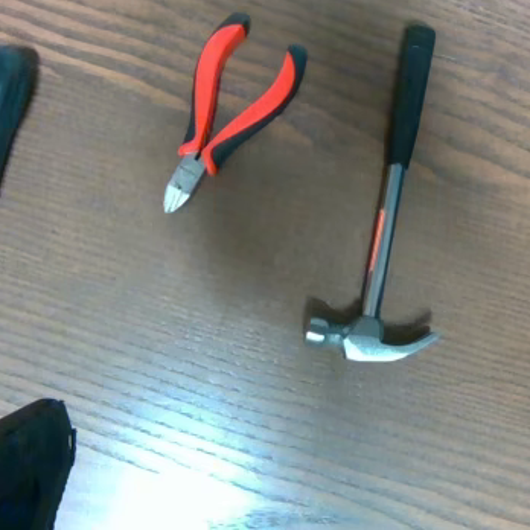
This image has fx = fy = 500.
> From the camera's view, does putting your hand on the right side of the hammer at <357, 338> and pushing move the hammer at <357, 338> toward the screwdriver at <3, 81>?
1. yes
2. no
1
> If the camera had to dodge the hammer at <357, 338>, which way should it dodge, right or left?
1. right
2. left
2
